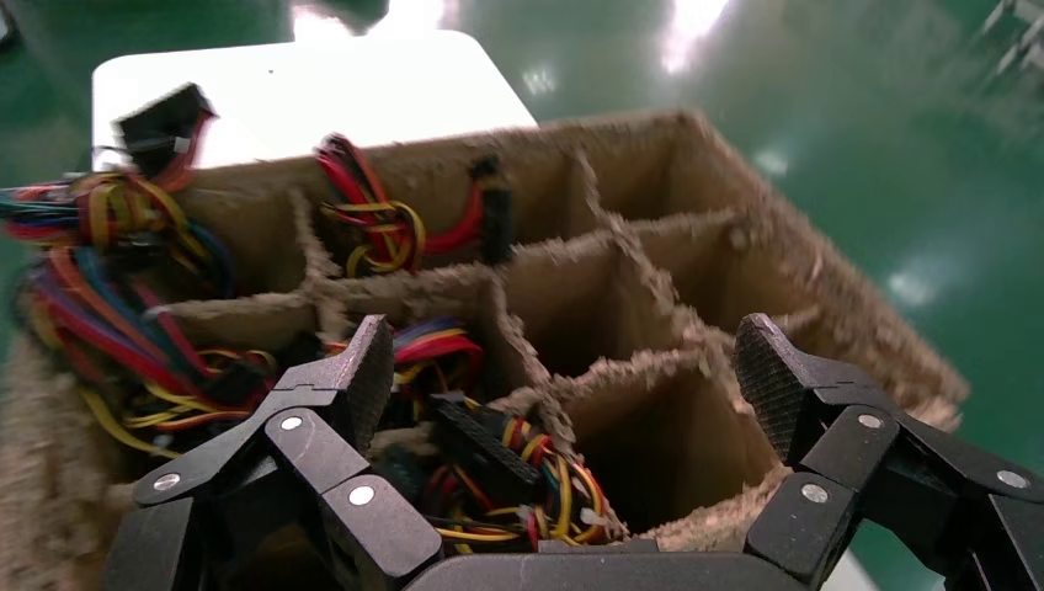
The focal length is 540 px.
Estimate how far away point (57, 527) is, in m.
0.19
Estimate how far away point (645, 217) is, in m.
0.42
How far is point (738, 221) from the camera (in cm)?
34.9
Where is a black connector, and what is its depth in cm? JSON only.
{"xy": [505, 477], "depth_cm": 21.5}
